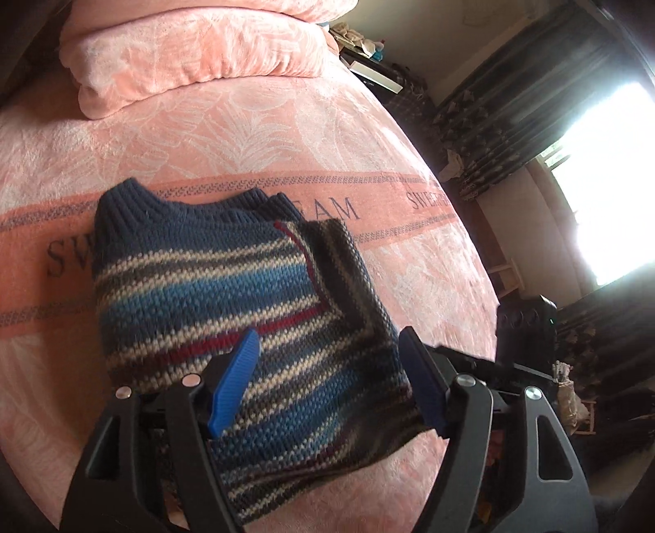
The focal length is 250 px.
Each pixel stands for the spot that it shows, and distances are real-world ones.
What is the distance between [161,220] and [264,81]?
1.507 ft

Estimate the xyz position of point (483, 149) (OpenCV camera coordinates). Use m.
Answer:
(1.394, -1.086, 1.764)

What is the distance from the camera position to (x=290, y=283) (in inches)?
7.43

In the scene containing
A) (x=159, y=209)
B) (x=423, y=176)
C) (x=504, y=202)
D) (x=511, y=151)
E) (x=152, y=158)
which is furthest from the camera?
(x=504, y=202)

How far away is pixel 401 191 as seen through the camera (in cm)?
49.5

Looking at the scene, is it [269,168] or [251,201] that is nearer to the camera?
[251,201]

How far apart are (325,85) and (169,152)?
1.662ft

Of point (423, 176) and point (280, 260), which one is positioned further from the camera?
point (423, 176)

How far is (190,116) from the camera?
0.28 m

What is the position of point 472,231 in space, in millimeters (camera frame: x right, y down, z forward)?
(1313, -357, 2010)

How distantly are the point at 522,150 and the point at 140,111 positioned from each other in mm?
2422

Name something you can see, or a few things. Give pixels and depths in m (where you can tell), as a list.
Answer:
- bright window (606, 176)
- small knitted sweater (213, 287): 0.146 m
- pink bed blanket (254, 131): 0.335 m

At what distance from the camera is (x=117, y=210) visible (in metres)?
0.12

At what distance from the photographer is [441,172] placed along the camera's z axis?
2.00 metres

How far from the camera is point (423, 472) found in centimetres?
24.8

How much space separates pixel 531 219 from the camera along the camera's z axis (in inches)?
63.87

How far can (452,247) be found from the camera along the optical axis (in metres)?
0.54

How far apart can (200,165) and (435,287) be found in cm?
41.7
